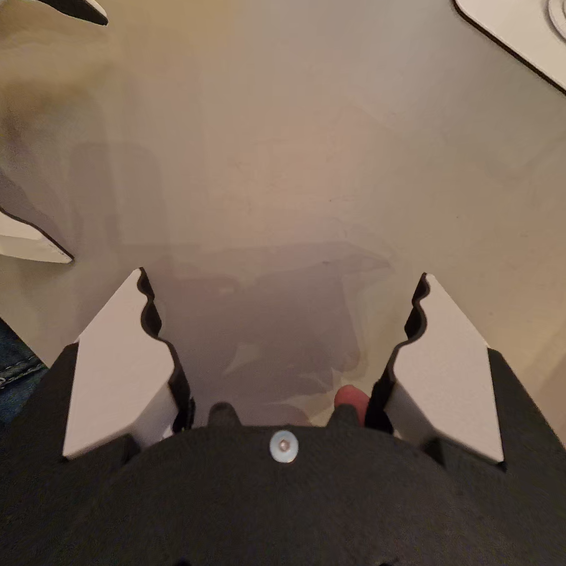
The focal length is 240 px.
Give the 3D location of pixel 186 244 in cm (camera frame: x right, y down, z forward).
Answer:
(-5.9, -2.4, 14.6)

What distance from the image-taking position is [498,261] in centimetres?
16.6

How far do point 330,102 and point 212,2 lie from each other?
0.400 ft

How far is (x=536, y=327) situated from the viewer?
159mm

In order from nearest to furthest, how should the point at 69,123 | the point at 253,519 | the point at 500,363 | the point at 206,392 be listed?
the point at 253,519
the point at 500,363
the point at 206,392
the point at 69,123

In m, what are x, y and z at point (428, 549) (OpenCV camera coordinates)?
(0.023, 0.042, 0.038)

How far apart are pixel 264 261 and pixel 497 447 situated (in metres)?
0.124

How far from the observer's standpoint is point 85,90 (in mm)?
158

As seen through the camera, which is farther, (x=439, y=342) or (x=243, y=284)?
(x=243, y=284)

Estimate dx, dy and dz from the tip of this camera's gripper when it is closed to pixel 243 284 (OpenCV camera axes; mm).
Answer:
(-24, 16, -8)

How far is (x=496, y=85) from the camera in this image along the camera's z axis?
198 millimetres

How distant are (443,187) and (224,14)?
213 mm

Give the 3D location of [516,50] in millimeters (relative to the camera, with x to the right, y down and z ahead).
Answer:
(200, -200, 204)

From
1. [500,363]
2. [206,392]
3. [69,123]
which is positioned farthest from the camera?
[69,123]

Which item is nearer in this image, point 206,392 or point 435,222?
point 206,392

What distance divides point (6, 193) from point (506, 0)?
42.3 cm

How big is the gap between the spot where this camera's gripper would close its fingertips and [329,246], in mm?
31

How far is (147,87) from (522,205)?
0.929ft

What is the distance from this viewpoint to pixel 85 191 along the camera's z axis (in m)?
0.145

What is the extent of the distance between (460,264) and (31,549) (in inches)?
8.35

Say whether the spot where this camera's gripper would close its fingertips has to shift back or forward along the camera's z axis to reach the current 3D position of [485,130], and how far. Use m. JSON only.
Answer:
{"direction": "forward", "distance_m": 0.035}

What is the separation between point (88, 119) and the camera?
0.507ft

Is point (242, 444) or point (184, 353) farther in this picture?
point (184, 353)

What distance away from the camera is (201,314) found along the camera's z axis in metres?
0.139

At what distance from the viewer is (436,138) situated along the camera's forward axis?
0.181 meters

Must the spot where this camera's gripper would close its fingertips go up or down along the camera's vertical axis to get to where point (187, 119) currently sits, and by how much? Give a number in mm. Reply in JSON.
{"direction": "up", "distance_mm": 97}

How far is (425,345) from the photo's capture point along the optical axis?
0.078 m
